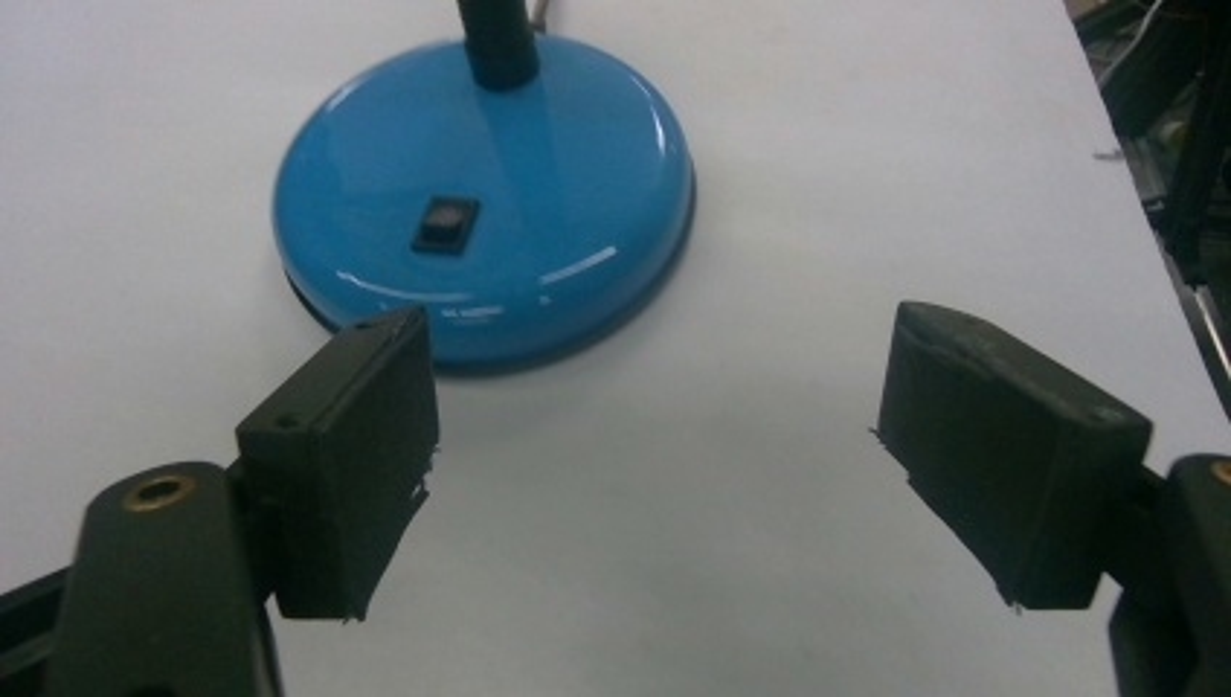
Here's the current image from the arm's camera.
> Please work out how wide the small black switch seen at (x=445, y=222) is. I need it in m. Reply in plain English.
For the small black switch seen at (x=445, y=222), the width is 0.015 m.
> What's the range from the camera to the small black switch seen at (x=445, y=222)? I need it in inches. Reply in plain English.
The z-distance from the camera to the small black switch seen at (x=445, y=222) is 7.2 in.
